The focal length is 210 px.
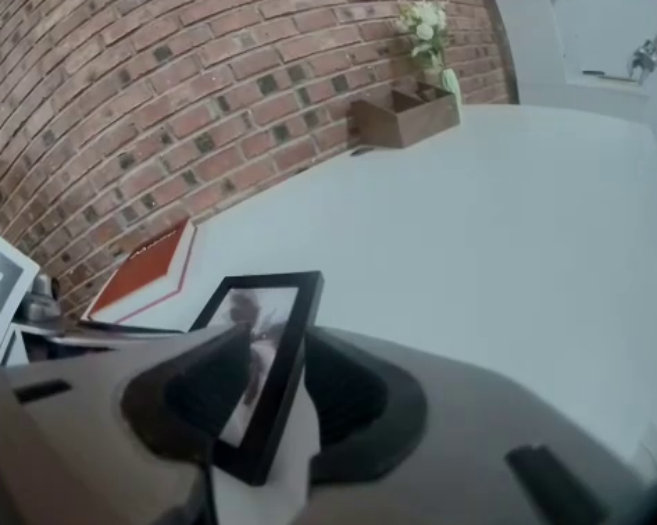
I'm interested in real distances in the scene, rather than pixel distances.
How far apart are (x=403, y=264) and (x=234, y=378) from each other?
0.499 ft

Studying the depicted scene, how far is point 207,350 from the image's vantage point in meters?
0.076

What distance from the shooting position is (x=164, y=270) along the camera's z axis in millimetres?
230

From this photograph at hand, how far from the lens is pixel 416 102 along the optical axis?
38.1 cm

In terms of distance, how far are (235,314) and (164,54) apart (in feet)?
1.754

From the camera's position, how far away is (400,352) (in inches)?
3.28

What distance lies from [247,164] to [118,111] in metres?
0.331

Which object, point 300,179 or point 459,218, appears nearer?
point 459,218

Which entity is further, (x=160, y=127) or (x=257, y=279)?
(x=160, y=127)

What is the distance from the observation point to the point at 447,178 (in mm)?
260

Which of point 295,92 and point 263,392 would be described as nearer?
point 263,392

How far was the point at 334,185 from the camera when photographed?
14.06 inches

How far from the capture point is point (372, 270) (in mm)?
190

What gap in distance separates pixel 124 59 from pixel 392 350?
0.633 metres

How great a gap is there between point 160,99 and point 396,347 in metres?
0.554

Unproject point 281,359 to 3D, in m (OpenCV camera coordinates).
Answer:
(-0.029, 0.065, 0.135)

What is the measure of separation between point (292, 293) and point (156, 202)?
1.465 feet

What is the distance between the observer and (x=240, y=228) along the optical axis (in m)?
0.341

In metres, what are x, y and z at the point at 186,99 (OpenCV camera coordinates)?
(-0.286, -0.343, 0.292)

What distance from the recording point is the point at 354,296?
0.573ft

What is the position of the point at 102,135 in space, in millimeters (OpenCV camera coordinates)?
(-484, -265, 234)
